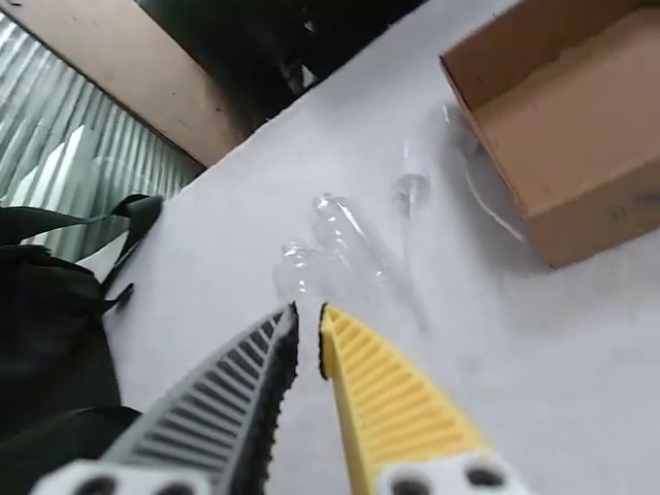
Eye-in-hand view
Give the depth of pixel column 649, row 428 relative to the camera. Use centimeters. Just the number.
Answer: 20
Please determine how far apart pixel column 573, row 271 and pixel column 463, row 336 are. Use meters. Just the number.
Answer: 0.07
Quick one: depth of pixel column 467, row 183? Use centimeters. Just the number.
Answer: 33
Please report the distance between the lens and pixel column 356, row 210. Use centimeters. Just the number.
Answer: 38
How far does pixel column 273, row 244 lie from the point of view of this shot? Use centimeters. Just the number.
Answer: 42
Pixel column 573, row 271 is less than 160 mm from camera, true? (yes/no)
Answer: no
